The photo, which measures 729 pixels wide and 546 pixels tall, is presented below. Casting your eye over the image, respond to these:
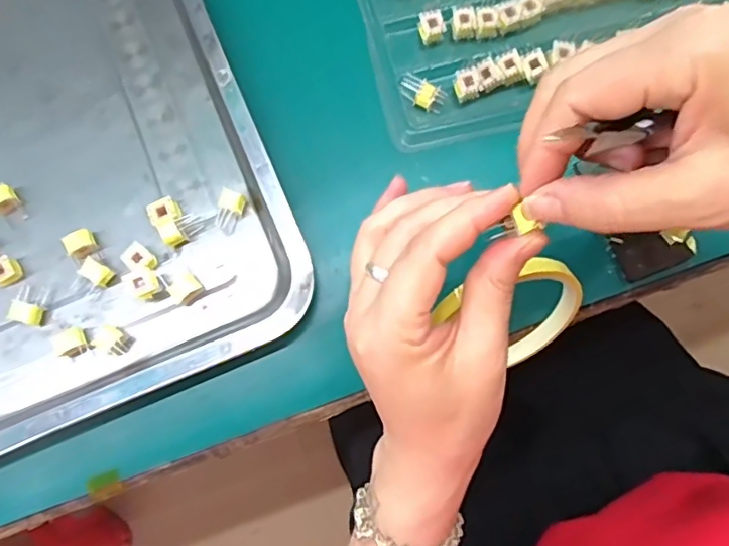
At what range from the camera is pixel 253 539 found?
1.116 m

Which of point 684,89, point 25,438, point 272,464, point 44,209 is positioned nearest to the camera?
point 684,89

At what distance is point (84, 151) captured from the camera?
0.356 meters

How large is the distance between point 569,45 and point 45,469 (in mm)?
395

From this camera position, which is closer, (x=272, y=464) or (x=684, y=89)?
(x=684, y=89)

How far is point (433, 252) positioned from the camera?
0.729 ft

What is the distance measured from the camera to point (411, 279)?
0.727 ft

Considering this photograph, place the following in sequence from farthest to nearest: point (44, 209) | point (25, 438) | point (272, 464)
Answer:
point (272, 464), point (44, 209), point (25, 438)

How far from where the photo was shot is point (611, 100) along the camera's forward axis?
7.65 inches

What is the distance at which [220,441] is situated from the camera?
0.333 m

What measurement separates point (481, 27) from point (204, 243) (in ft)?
0.722

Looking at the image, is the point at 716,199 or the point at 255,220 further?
the point at 255,220

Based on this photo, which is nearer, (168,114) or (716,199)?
(716,199)

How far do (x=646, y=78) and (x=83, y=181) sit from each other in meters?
0.318

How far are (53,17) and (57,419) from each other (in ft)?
0.845

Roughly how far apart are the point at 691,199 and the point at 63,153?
13.62 inches

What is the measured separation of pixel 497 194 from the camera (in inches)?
8.87

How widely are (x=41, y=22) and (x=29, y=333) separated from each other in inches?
8.06

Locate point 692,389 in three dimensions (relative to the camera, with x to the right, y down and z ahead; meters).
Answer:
(0.249, 0.088, 0.453)

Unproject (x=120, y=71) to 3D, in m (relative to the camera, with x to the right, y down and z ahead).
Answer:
(-0.159, -0.132, 0.363)

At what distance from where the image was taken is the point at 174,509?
1019 millimetres

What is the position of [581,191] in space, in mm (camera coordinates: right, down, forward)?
(78, -30, 210)

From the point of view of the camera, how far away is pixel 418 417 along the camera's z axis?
234 mm
